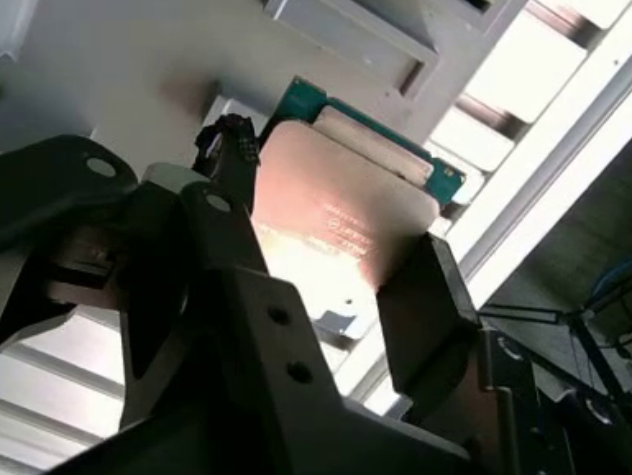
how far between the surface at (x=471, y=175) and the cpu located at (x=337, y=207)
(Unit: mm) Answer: Roughly 124mm.
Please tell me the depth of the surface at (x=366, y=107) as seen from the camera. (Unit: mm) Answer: It's 233mm away.
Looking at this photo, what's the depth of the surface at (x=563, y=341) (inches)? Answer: Roughly 51.1in.
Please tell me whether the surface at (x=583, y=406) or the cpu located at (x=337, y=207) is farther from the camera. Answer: The cpu located at (x=337, y=207) lies farther out.
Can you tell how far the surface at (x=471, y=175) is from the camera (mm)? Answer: Looks like 258mm.
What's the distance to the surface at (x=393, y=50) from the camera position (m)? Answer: That's 0.213m.
